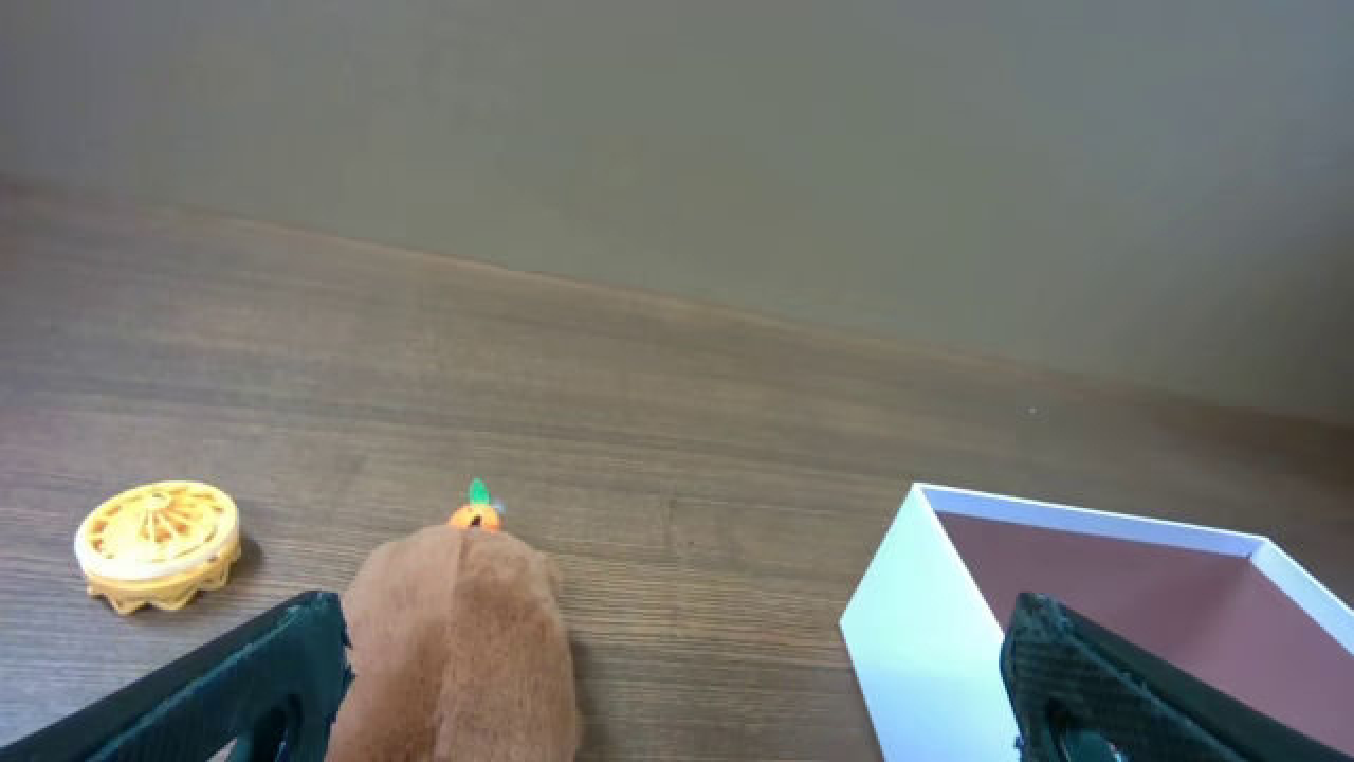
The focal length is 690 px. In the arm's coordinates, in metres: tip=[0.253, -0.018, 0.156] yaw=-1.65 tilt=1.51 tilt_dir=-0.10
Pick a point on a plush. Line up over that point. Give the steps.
Plush: pixel (462, 695)
Going straight down, the gripper lands: below the image
Error right in the image ≈ -0.034 m
Error up in the image ≈ 0.050 m
Image right, in the arm's axes = (cos(yaw), sin(yaw)) = (cos(-1.65), sin(-1.65)) = (-0.079, -0.997)
Image up, in the arm's axes = (-sin(yaw), cos(yaw)) = (0.997, -0.079)
Move = error right · image right + error up · image up = -0.034 · (-0.079, -0.997) + 0.050 · (0.997, -0.079) = (0.053, 0.030) m
Goal = tip + move = (0.253, -0.018) + (0.053, 0.030) = (0.306, 0.012) m
Distance to move = √(0.053² + 0.030²) = 0.061 m
Lined up already (within 0.02 m)? 0.061 ≥ 0.02, so no
